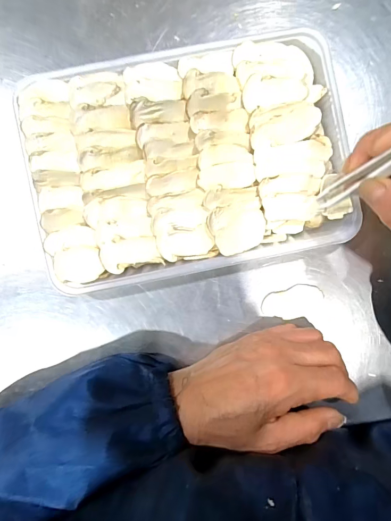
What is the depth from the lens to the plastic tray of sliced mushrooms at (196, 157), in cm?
25.2
